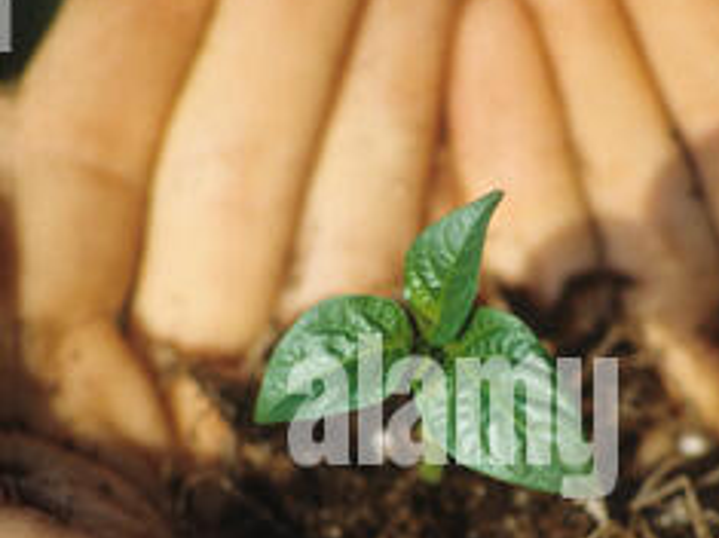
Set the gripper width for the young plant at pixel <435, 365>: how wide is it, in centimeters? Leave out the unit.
3.8
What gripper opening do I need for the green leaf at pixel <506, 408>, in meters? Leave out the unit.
0.017
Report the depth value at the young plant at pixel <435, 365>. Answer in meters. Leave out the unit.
0.231
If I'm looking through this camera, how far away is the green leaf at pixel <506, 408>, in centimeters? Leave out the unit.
21.8
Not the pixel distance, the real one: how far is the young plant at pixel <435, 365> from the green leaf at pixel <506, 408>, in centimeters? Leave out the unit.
1.7
